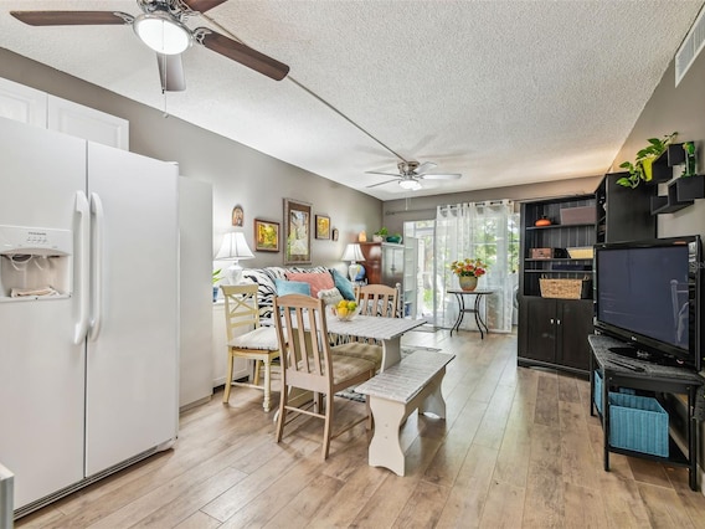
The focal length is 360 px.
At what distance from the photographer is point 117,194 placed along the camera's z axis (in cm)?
197

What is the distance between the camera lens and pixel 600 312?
2.94 metres

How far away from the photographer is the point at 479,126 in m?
3.63

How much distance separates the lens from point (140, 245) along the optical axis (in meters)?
2.08

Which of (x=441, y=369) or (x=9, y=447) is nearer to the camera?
(x=9, y=447)

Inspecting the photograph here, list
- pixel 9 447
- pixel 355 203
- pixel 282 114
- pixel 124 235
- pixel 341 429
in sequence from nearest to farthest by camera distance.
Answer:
pixel 9 447, pixel 124 235, pixel 341 429, pixel 282 114, pixel 355 203

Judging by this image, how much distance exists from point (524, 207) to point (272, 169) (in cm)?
315

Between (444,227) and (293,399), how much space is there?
475 cm

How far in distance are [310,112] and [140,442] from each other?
2.83 metres

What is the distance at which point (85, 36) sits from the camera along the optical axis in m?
2.17

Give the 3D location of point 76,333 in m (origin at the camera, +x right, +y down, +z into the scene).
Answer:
(-1.40, 0.35, 1.78)

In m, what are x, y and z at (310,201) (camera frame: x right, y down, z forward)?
(-0.63, -0.94, 5.44)

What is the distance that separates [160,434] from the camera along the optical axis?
7.13ft

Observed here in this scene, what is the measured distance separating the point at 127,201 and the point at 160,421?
133 centimetres

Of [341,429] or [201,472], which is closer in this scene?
[201,472]

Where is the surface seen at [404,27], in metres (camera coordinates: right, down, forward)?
(0.30, -1.38, 2.14)

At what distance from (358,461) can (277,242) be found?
310 cm

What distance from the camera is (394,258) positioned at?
6.49 m

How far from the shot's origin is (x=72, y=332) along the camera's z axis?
178cm

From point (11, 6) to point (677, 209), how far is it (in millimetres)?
4100

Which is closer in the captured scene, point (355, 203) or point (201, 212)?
point (201, 212)

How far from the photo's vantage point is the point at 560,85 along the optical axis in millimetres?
2845

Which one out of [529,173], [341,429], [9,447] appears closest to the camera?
[9,447]
